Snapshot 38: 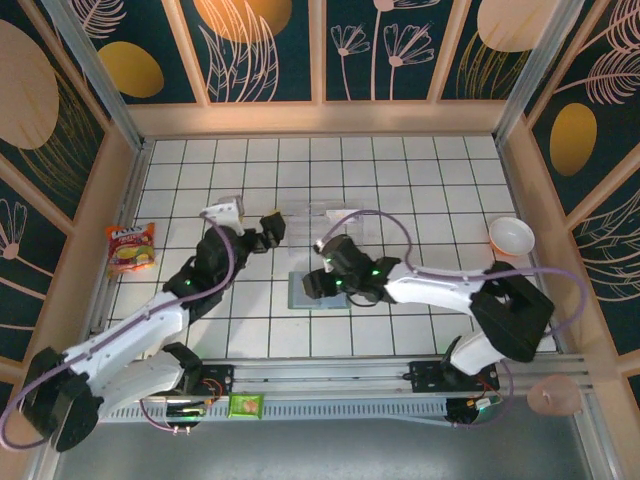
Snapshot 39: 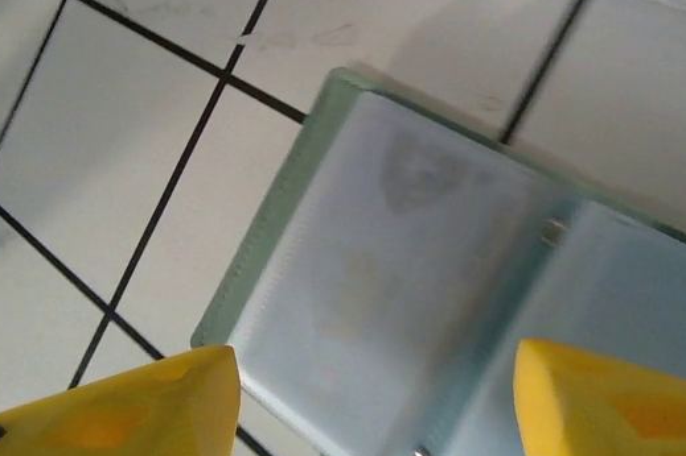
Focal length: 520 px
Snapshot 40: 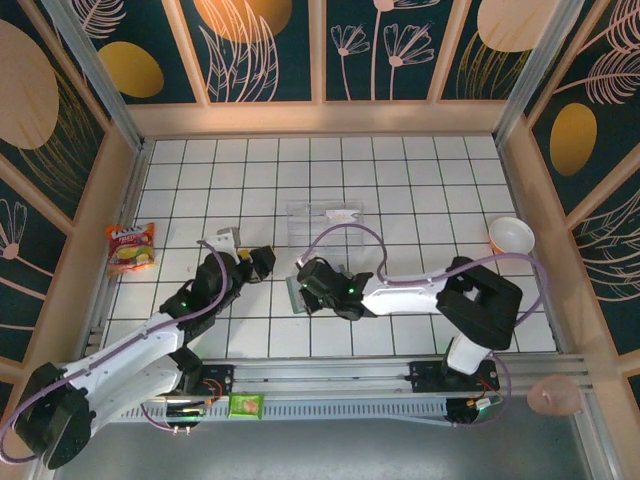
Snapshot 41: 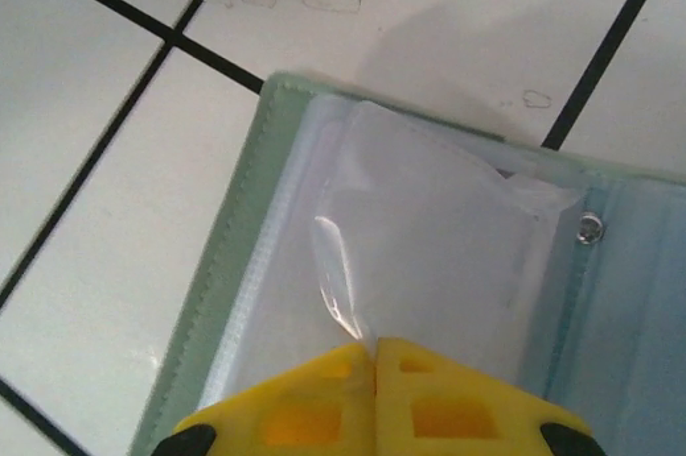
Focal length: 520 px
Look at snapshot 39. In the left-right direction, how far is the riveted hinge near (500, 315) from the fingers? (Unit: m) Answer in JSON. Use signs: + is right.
{"right_m": 0.033}
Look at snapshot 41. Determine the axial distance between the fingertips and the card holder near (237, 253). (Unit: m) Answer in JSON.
{"value_m": 0.037}
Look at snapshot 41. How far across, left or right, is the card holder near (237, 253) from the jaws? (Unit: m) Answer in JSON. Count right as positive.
{"right_m": -0.032}
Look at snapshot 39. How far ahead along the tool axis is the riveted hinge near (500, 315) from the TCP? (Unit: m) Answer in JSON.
{"value_m": 0.036}
